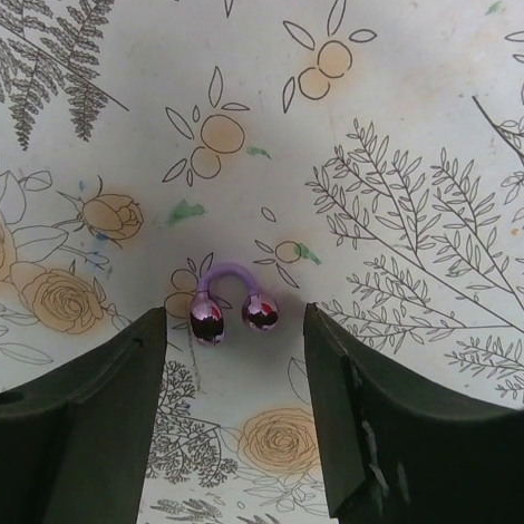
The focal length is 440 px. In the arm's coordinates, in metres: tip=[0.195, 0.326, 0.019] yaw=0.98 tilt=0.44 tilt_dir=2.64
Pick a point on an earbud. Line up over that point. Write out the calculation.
Earbud: at (259, 311)
Spot straight below the gripper: (235, 308)
Gap right in the picture ≈ 0.009 m
Gap up in the picture ≈ 0.001 m
Picture right, in the arm's axes = (cos(yaw), sin(yaw)) = (cos(0.98), sin(0.98)) = (0.557, 0.830)
Picture up, in the arm's axes = (-sin(yaw), cos(yaw)) = (-0.830, 0.557)
Move = gap right × picture right + gap up × picture up = 0.009 × (0.557, 0.830) + 0.001 × (-0.830, 0.557) = (0.004, 0.008) m
Goal = tip + move = (0.195, 0.326) + (0.004, 0.008) = (0.199, 0.334) m
Distance to move = √(0.004² + 0.008²) = 0.009 m
Lined up to begin with (within 0.02 m)? 0.009 < 0.02, so yes
